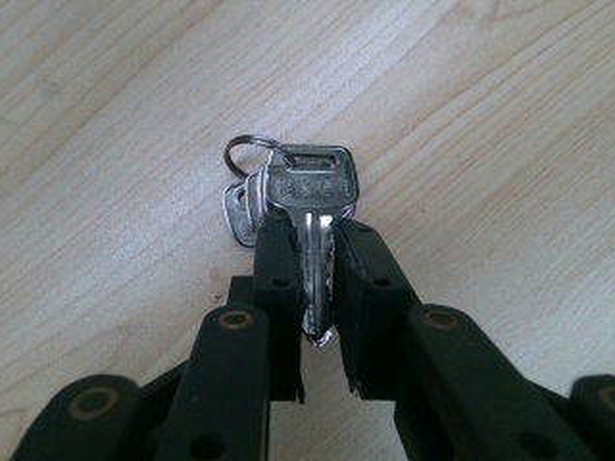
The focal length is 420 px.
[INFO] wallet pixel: Wallet not found
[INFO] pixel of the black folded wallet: No black folded wallet in this image
